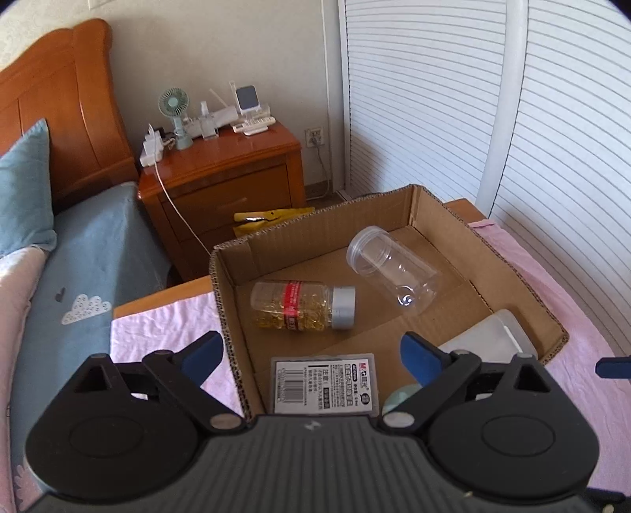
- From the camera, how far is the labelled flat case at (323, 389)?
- 0.217 metres
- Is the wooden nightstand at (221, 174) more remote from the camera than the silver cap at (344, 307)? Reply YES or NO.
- YES
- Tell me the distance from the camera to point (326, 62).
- 0.960 metres
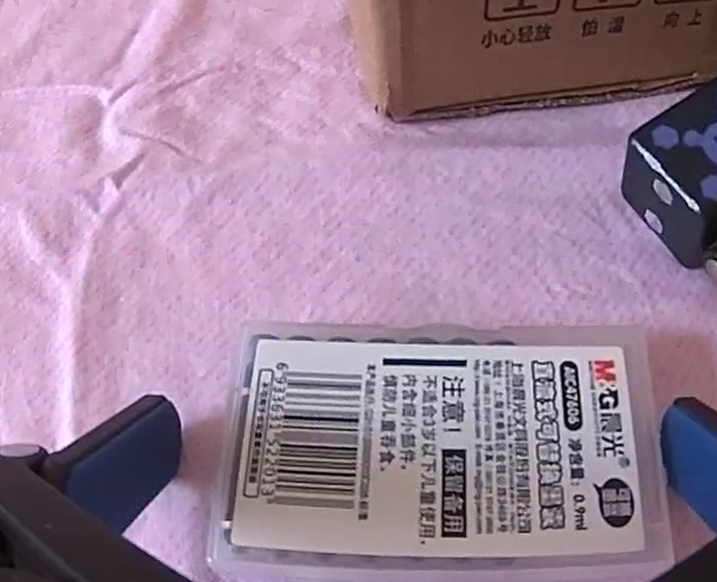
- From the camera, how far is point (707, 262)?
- 0.158 metres
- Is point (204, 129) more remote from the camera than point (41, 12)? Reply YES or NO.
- NO
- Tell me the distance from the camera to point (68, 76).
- 0.221 metres
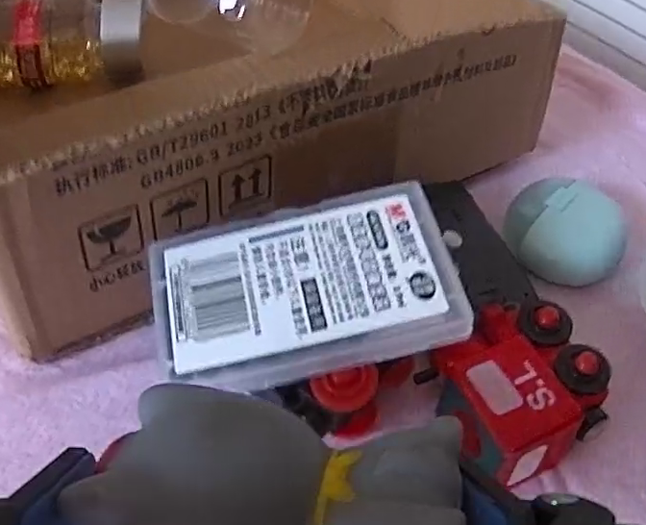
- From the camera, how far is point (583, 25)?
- 0.634 metres
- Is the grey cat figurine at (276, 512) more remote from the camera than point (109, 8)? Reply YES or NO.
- NO
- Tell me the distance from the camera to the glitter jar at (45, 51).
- 0.305 metres
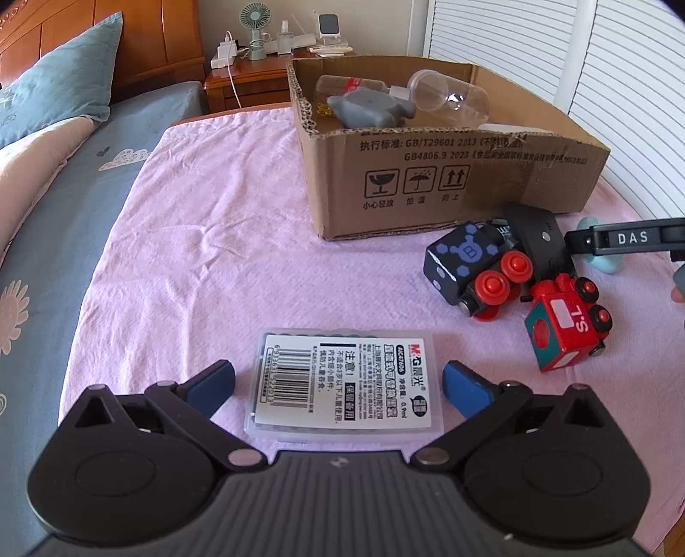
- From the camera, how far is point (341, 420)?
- 0.135 metres
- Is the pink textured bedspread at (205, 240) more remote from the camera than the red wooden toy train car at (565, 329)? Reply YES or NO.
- YES
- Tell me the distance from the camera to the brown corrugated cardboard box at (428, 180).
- 0.176 metres
